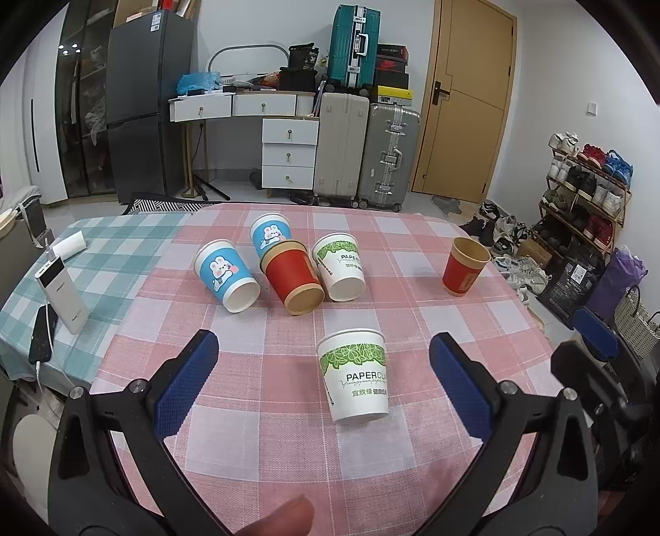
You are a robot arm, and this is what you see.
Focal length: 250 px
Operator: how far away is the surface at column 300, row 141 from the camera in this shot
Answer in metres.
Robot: 1.57 meters
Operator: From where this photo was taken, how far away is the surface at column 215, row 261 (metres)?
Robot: 0.31 meters
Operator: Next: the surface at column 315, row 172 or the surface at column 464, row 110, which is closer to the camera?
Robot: the surface at column 315, row 172
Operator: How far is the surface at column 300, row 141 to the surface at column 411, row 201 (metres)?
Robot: 1.29 meters
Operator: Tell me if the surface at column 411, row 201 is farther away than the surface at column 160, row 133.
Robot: yes
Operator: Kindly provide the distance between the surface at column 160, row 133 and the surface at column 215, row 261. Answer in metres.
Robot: 1.74 meters
